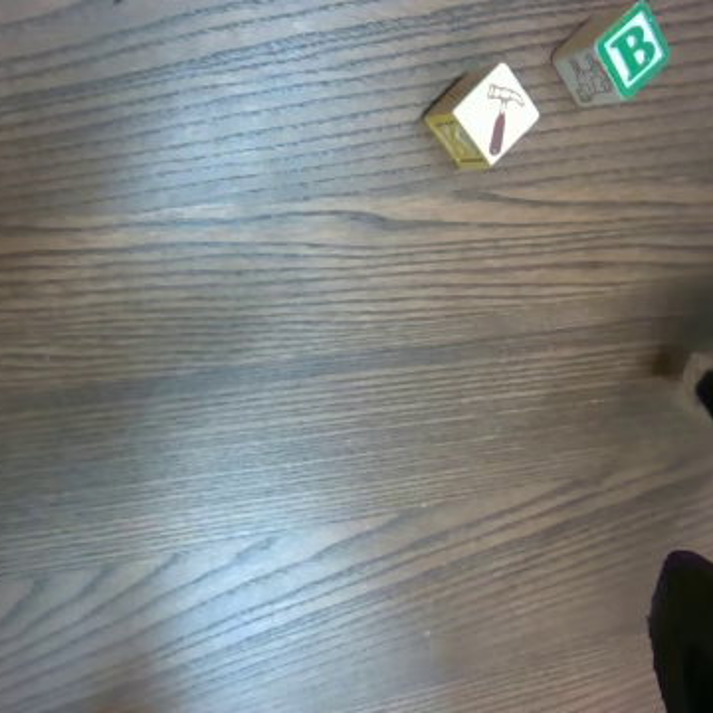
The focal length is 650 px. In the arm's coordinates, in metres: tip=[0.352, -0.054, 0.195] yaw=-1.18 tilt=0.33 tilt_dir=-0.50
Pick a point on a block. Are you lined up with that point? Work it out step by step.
Block: pixel (482, 117)
Where the gripper would land: (184, 323)
Gap right in the picture ≈ 0.122 m
Gap up in the picture ≈ 0.087 m
Picture right, in the arm's axes = (cos(yaw), sin(yaw)) = (cos(-1.18), sin(-1.18)) = (0.381, -0.925)
Picture up, in the arm's axes = (-sin(yaw), cos(yaw)) = (0.925, 0.381)
Move = gap right * picture right + gap up * picture up = 0.122 * (0.381, -0.925) + 0.087 * (0.925, 0.381) = (0.127, -0.080) m
Goal = tip + move = (0.352, -0.054) + (0.127, -0.080) = (0.479, -0.134) m
Length of the move = sqrt(0.127^2 + (-0.080)^2) = 0.150 m
Lined up (within 0.02 m)? 0.150 >= 0.02, so no
